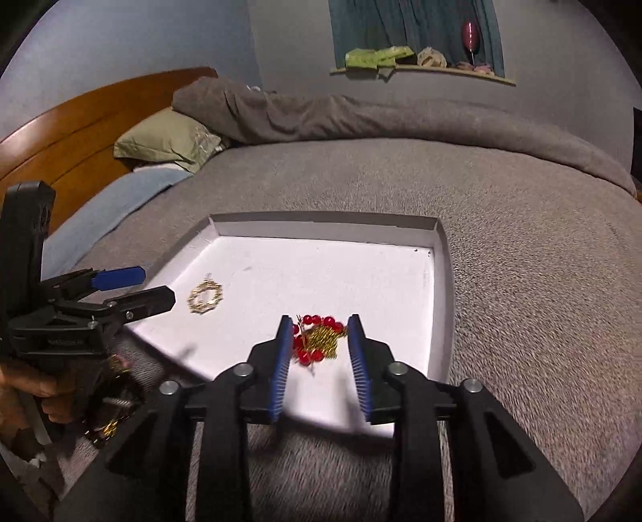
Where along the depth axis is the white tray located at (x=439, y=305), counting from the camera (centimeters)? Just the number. 16.4
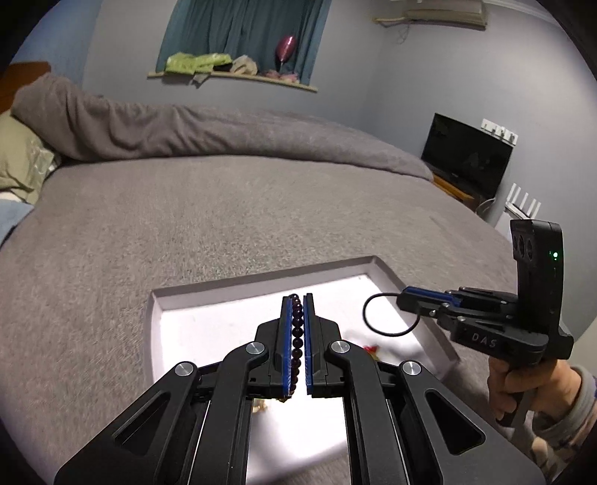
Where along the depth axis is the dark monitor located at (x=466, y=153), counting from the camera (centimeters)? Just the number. 126.3
